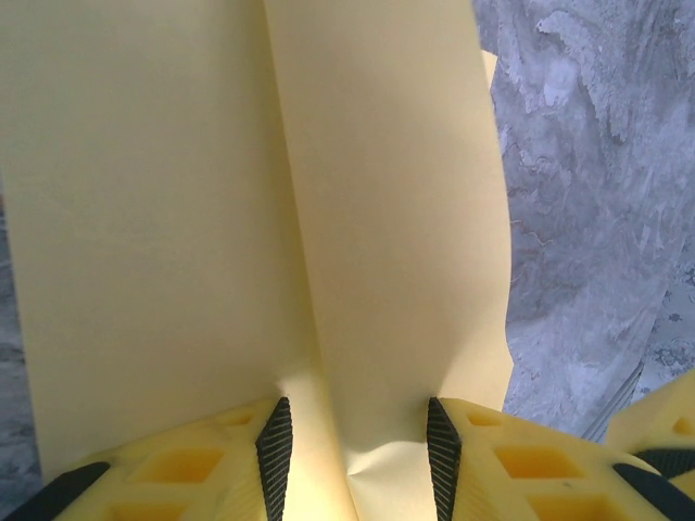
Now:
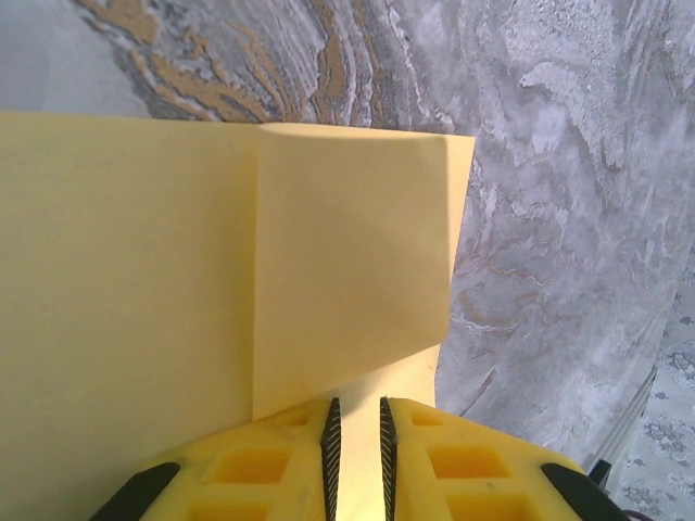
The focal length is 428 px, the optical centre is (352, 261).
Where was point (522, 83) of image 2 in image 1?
[539, 27]
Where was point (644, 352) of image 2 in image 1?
[631, 347]
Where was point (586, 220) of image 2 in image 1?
[588, 188]
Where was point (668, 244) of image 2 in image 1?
[663, 235]
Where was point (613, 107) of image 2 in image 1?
[620, 76]
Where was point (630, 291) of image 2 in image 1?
[624, 274]
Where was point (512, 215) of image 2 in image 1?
[519, 163]
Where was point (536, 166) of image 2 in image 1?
[546, 118]
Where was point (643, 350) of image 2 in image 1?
[630, 344]
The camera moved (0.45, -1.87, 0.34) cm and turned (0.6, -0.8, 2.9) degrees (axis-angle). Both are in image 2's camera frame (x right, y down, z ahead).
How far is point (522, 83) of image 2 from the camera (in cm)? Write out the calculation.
Match in image 1: (539, 27)
Lens distortion: small
Without the rotation = (539, 27) rotated by (-0.6, 0.8, -2.9) degrees = (533, 22)
Parallax in y = 22 - 83 = -61 px
Pixels from centre = 22 - 261 = -239 px
Depth = (focal length * move down - pixels from centre * move ahead) / parallax = (428 * (-1.87) - (-239) * 0.34) / (-61) = (-800.36 - (-81.26)) / (-61) = -719.1 / (-61) = 11.8 cm
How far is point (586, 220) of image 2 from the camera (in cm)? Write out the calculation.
Match in image 1: (588, 188)
Lens distortion: small
Without the rotation = (588, 188) rotated by (-0.6, 0.8, -2.9) degrees = (591, 180)
Parallax in y = 180 - 220 = -40 px
Pixels from centre = 180 - 261 = -81 px
Depth = (focal length * move down - pixels from centre * move ahead) / parallax = (428 * (-1.87) - (-81) * 0.34) / (-40) = (-800.36 - (-27.54)) / (-40) = -772.82 / (-40) = 19.3 cm
